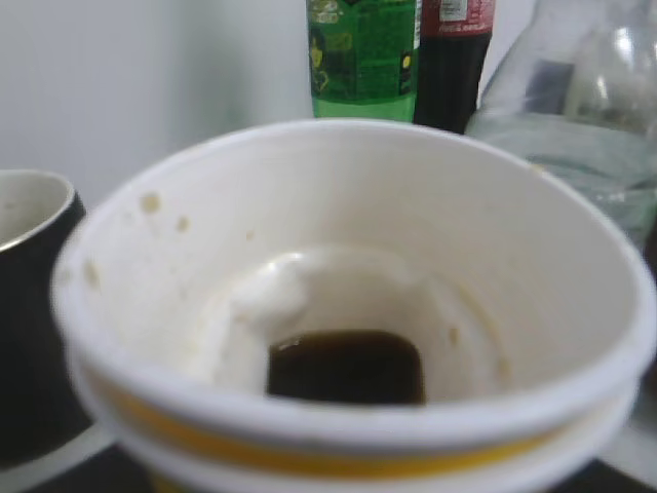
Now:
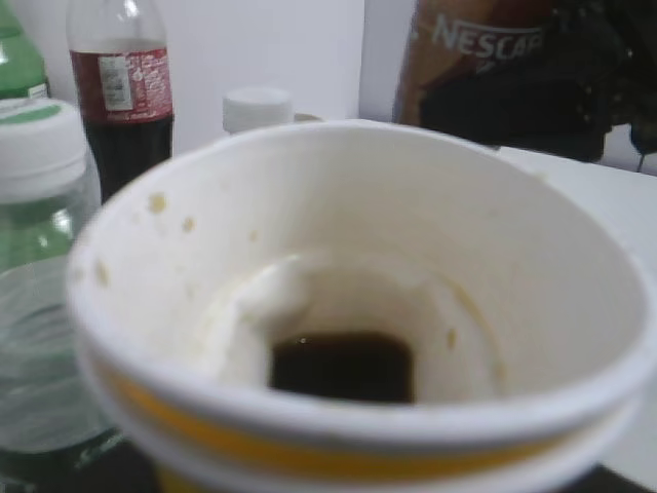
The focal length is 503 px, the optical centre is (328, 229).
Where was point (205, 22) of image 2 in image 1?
out of view
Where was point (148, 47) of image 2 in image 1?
out of view
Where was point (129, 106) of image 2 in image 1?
[462, 16]
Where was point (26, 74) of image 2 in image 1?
out of view
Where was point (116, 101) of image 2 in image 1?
[451, 10]
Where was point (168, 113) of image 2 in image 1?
[491, 28]
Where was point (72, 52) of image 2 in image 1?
out of view
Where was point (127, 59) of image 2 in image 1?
out of view
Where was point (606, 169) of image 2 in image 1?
out of view
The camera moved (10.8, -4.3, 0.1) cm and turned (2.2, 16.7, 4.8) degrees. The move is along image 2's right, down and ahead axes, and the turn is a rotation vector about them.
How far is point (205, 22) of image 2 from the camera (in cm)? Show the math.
Match in image 1: out of view, so can't triangulate
Estimated depth ≈ 50.8 cm
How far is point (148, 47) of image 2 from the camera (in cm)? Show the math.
Match in image 1: out of view, so can't triangulate
Estimated depth ≈ 33.3 cm
